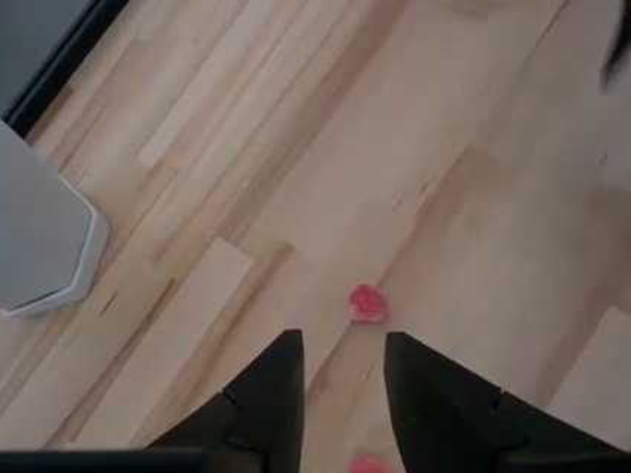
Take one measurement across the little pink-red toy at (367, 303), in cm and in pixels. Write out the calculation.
Actual span ~ 2.7 cm
Endpoints: (349, 303), (387, 303)
Apparent span = 387 - 349 = 38 px
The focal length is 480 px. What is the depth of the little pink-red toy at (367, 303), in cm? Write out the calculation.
Distance = focal length * actual span / apparent span = 480 * 2.7 / 38 = 34.1 cm
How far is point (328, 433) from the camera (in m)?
0.34
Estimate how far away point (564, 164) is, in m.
0.35
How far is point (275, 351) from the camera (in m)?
0.09
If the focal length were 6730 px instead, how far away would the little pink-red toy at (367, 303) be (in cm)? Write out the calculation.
Distance = focal length * actual span / apparent span = 6730 * 2.7 / 38 = 478.2 cm
